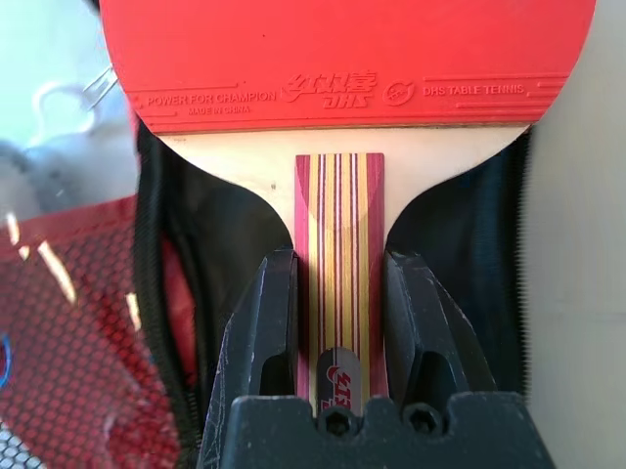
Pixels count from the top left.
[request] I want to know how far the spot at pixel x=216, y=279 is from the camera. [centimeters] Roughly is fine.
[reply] Measured from the camera, the spot at pixel x=216, y=279 is 15 cm away.
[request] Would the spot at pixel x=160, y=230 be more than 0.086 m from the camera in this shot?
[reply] Yes.
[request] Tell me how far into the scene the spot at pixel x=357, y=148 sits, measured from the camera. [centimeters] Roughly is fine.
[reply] From where the picture was taken, the spot at pixel x=357, y=148 is about 11 cm away.
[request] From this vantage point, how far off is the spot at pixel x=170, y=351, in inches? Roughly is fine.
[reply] From the viewpoint of this photo, the spot at pixel x=170, y=351 is 6 in away.
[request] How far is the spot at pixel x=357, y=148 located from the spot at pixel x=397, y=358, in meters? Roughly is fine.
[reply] Measured in 3D, the distance from the spot at pixel x=357, y=148 to the spot at pixel x=397, y=358 is 0.06 m.
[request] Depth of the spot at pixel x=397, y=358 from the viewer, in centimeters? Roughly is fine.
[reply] From the viewpoint of this photo, the spot at pixel x=397, y=358 is 9 cm away.
